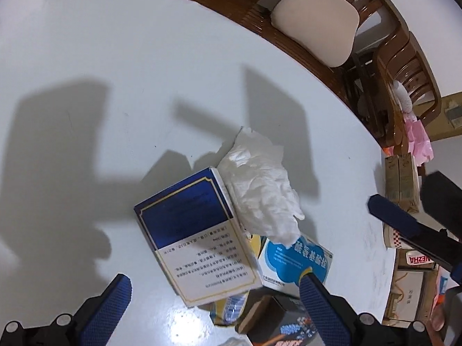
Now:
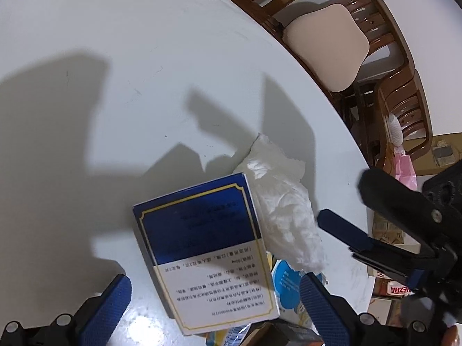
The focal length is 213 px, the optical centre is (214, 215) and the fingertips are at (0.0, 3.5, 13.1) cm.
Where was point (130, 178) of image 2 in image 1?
[131, 184]
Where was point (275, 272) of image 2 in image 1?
[266, 248]
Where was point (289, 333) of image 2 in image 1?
[289, 304]
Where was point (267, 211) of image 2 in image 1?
[239, 195]
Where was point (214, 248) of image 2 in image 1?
[197, 230]
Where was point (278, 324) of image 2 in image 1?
[278, 297]
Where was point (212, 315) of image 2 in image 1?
[206, 287]
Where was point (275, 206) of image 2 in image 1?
[246, 190]
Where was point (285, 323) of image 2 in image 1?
[284, 295]
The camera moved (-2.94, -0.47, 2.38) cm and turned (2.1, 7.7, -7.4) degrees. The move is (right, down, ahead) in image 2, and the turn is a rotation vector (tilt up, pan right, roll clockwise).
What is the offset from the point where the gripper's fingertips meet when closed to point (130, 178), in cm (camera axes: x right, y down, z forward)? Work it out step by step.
Match in image 1: (131, 184)
Lens distortion: small
With the camera's turn undone = (131, 184) rotated by (-2.1, -7.7, 7.4) degrees = (101, 177)
Disparity in x = 101 − 130 = -29 px
Pixels from centre = 101 − 214 = -113 px
Depth = (focal length × move right − pixels from centre × move ahead) ÷ disparity = (213 × (-2.94) − (-113) × 2.38) ÷ (-29) = (-626.22 − (-268.94)) ÷ (-29) = -357.28 ÷ (-29) = 12.3 cm
Right of the camera ≈ -5.2 cm
Down from the camera ≈ -2.3 cm
Offset = (right, down, depth) − fingertips = (-5.2, -2.3, 12.3) − (0.0, 3.5, 13.1) = (-5.2, -5.8, -0.8) cm
Would closing now pinch that exact spot? no
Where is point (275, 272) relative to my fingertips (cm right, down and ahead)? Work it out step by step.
Match in image 1: (266, 248)
Lens distortion: small
With the camera's turn undone = (266, 248) rotated by (-2.1, -7.7, 7.4) degrees = (232, 260)
Disparity in x = 232 − 275 = -43 px
Pixels from centre = 232 − 214 = 18 px
Depth = (focal length × move right − pixels from centre × move ahead) ÷ disparity = (213 × (-2.94) − 18 × 2.38) ÷ (-43) = (-626.22 − 42.84) ÷ (-43) = -669.06 ÷ (-43) = 15.6 cm
Right of the camera ≈ 4.7 cm
Down from the camera ≈ 4.4 cm
Offset = (right, down, depth) − fingertips = (4.7, 4.4, 15.6) − (0.0, 3.5, 13.1) = (4.7, 0.9, 2.5) cm
Would closing now pinch that exact spot? no
